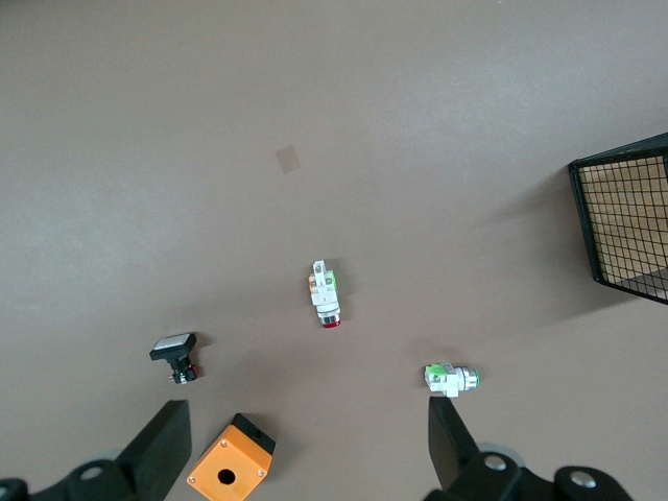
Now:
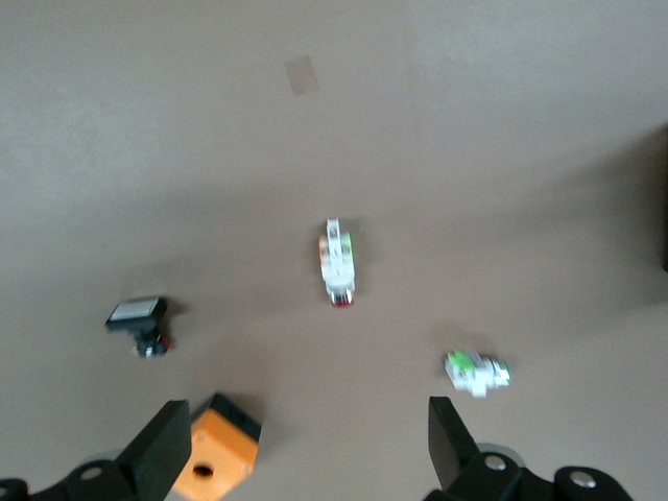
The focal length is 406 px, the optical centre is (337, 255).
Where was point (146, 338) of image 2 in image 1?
[180, 366]
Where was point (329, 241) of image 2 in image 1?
[315, 275]
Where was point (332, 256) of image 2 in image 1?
[318, 286]
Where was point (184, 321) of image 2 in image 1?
[210, 352]
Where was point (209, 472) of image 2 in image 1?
[232, 476]
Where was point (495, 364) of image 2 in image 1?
[465, 371]
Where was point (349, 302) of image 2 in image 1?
[337, 324]
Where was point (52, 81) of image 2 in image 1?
[118, 179]
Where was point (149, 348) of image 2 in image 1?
[182, 375]
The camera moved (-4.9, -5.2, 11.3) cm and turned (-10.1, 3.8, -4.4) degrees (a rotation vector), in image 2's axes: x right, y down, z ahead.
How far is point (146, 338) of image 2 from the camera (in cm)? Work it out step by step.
Same point in image 1: (180, 366)
Lens distortion: small
With the camera's turn undone = (180, 366) rotated by (10.1, -3.8, 4.4) degrees = (148, 281)
Parallax in y = 281 − 338 = -57 px
Pixels from centre = 281 − 255 = 26 px
Depth = (focal length × move down − pixels from centre × move ahead) / parallax = (406 × (-5.2) − 26 × 11.3) / (-57) = (-2111.2 − 293.8) / (-57) = -2405 / (-57) = 42.2 cm
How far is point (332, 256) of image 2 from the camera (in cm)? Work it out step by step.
Same point in image 1: (318, 286)
Lens distortion: small
With the camera's turn undone = (318, 286) rotated by (10.1, -3.8, 4.4) degrees = (291, 212)
Parallax in y = 212 − 256 = -44 px
Pixels from centre = 212 − 255 = -43 px
Depth = (focal length × move down − pixels from centre × move ahead) / parallax = (406 × (-5.2) − (-43) × 11.3) / (-44) = (-2111.2 − (-485.9)) / (-44) = -1625.3 / (-44) = 36.9 cm
